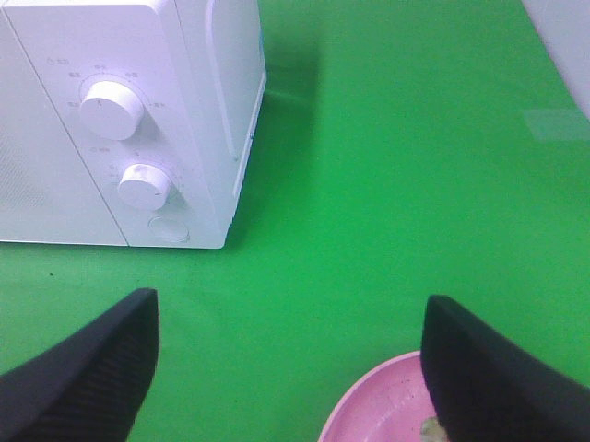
How far apart sideways are the gripper tips and the round button at column 170, row 227, and in what direction in inches? Reply in plain English.
From here, 4.1 inches to the left.
how far to the burger at column 430, row 429 from the fingertips
In inches, please. Reply in plain English.
Distance is 9.9 inches.
Is the round button at column 170, row 227 still farther away than 20 inches along the line the tool tip is pointing?
no
